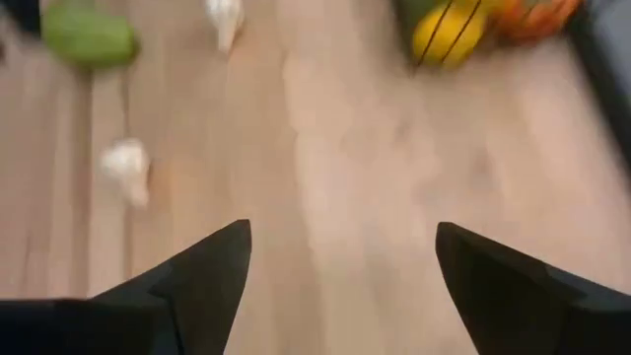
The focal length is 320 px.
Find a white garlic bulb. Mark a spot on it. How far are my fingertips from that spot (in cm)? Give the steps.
Where the fingertips would meet: at (348, 233), depth ≈ 10.9 cm
White garlic bulb: at (123, 158), depth ≈ 31.4 cm
Ahead = object depth - fingertip depth = 31.4 - 10.9 = 20.5 cm
Right of the fingertips ≈ -20.3 cm
Down from the fingertips ≈ -4.0 cm
Total distance = √(ahead² + right² + down²) = √(20.5² + (-20.3)² + (-4.0)²) = 29.1 cm
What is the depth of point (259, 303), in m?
0.30
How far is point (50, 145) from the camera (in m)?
0.37
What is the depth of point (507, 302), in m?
0.07
